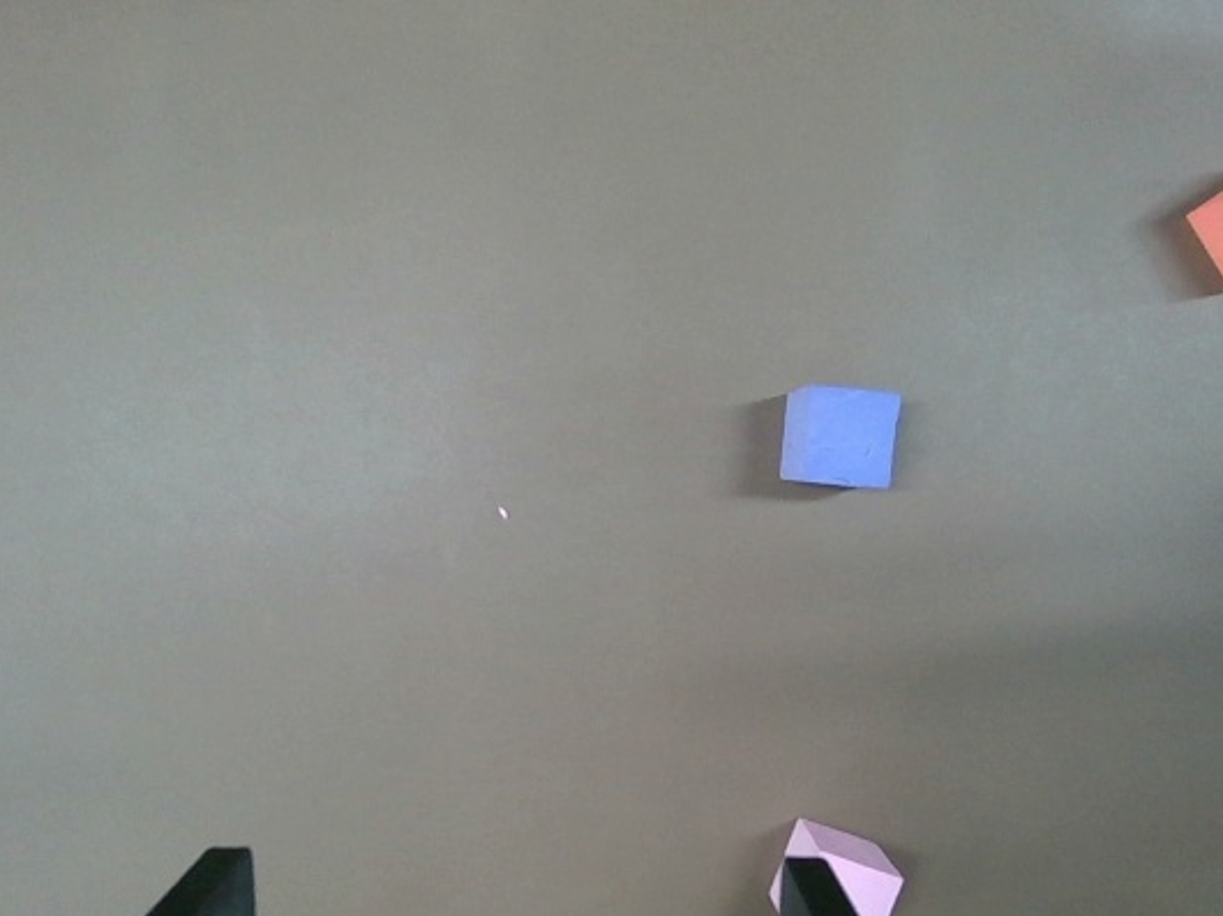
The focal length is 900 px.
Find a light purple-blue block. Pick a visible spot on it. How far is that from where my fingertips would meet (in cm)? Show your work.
Where the fingertips would meet: pixel (518, 901), depth: about 16.4 cm
Light purple-blue block: pixel (836, 428), depth: about 56.1 cm
Forward = object depth - fingertip depth = 56.1 - 16.4 = 39.7 cm
Right of the fingertips: about 17.5 cm
Down from the fingertips: about -14.8 cm
Total distance = sqrt(forward^2 + right^2 + down^2) = sqrt(39.7^2 + 17.5^2 + (-14.8)^2) = 45.8 cm
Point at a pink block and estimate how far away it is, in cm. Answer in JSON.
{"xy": [873, 882], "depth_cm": 59.0}
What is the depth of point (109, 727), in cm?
64.8
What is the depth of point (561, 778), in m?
0.646
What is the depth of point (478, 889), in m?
0.655
